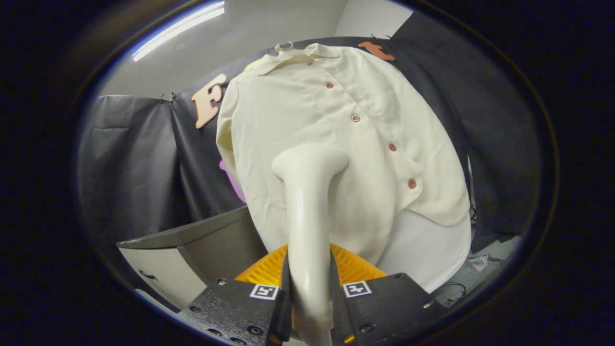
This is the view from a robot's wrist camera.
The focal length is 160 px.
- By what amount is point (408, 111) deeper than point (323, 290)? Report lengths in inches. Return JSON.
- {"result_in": 6.3}
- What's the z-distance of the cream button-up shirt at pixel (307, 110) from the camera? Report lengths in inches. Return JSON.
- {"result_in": 10.1}
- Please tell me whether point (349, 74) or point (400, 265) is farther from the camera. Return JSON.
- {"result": "point (349, 74)"}
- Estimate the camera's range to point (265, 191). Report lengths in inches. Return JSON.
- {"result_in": 9.6}
